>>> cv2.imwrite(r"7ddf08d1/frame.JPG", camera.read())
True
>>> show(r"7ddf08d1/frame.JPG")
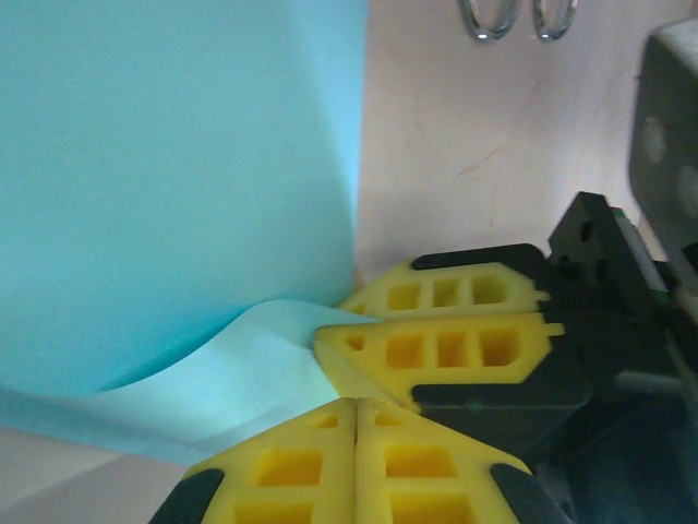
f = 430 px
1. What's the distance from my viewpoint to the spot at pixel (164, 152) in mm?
88 mm
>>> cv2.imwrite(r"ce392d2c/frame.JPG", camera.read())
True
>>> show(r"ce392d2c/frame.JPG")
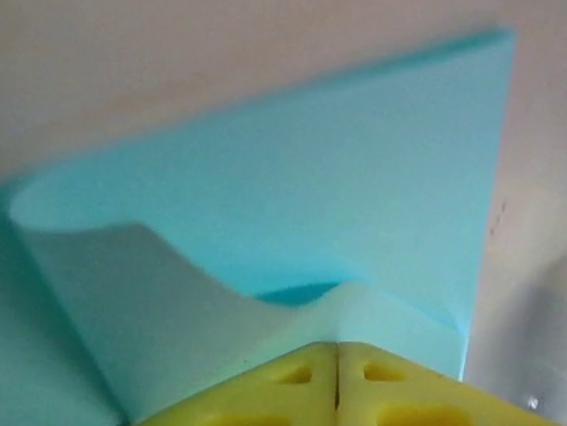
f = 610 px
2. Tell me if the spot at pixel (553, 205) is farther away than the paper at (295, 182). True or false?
true
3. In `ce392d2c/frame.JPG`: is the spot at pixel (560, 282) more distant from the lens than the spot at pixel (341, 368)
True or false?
true
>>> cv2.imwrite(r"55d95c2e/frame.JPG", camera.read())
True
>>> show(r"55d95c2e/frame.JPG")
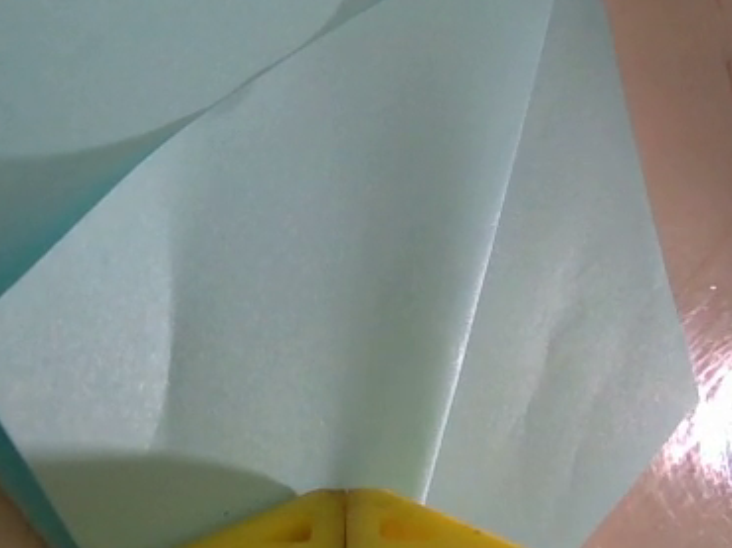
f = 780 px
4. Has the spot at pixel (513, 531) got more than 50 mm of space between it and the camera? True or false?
true
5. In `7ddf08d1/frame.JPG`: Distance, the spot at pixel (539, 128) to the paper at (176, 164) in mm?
205 mm
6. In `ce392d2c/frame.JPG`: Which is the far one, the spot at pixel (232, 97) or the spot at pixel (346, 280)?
the spot at pixel (346, 280)
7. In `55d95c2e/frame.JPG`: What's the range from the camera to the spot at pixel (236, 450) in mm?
85 mm
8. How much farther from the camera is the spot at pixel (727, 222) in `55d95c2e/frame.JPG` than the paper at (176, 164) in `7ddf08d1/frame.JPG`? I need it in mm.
62 mm
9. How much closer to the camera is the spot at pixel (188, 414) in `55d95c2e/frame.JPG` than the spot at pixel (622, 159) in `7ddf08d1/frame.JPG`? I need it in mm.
317 mm
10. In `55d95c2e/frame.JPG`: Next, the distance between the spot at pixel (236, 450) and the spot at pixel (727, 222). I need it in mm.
111 mm
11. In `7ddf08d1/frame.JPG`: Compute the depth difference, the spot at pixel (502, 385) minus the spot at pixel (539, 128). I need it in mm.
-132 mm
